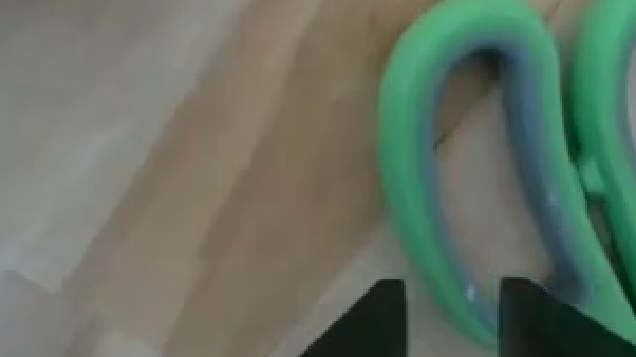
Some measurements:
Along the camera's viewing axis, the surface at (144, 172) is 105 mm out.
In terms of distance to the camera, between the surface at (127, 62) and the surface at (225, 322) the larger belongs to the surface at (225, 322).
The surface at (596, 315) appears at a camera distance of 126 mm.
The surface at (588, 197) is at a depth of 119 mm.
